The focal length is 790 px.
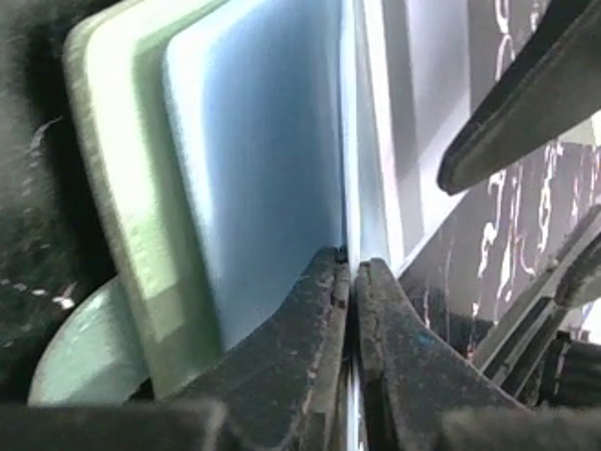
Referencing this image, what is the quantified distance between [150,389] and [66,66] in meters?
0.055

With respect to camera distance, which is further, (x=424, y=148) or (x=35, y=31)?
(x=424, y=148)

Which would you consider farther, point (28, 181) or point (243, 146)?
point (243, 146)

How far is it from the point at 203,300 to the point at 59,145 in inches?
1.42

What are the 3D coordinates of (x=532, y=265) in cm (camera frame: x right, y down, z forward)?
(12.7, 2.2, 42.3)

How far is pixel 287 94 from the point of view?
147 millimetres

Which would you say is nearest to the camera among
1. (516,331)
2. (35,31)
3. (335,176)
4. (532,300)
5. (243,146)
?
(35,31)

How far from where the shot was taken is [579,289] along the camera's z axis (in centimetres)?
17.0

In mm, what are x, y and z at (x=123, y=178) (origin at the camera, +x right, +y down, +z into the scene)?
(-25, -7, 116)

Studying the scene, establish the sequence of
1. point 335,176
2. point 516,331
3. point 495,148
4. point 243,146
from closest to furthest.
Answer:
point 243,146 < point 335,176 < point 495,148 < point 516,331

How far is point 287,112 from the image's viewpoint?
14.8 centimetres

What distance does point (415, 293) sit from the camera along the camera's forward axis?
26.1 cm

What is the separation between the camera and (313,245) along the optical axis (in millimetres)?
162

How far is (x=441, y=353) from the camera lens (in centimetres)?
9.5

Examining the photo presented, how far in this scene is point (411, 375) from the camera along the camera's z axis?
0.290 feet

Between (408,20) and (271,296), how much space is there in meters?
0.075

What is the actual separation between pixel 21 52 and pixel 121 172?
0.021 m

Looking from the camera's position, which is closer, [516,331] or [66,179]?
[66,179]

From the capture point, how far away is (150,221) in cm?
12.2

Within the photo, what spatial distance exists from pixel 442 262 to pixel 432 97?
3.67 inches

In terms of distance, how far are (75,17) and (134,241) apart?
0.110 feet

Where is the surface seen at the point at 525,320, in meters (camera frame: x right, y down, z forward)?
(0.124, 0.052, 0.428)

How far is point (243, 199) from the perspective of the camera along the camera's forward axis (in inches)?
5.49
